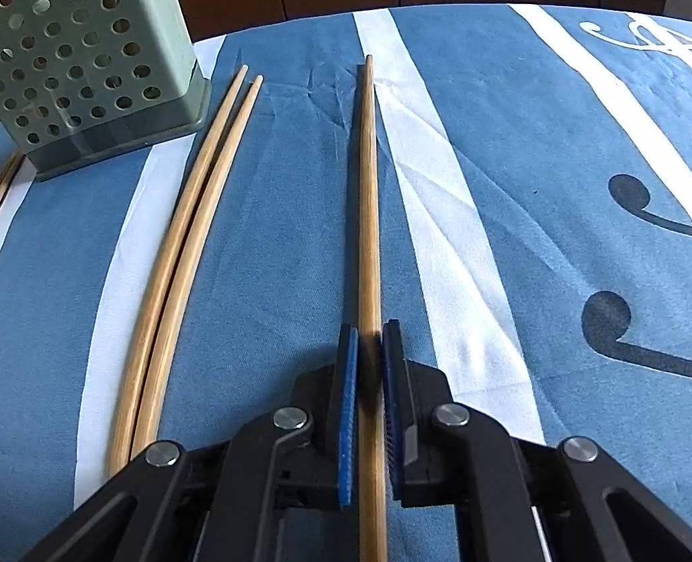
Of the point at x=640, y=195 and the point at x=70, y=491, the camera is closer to the point at x=70, y=491.
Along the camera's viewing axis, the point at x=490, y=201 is 15.6 centimeters out.
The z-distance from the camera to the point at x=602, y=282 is 13.0 centimeters.
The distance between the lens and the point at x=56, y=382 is 13.6 centimeters.
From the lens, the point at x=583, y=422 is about 10.6 centimeters away.
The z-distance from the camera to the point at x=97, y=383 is 13.4 centimeters.
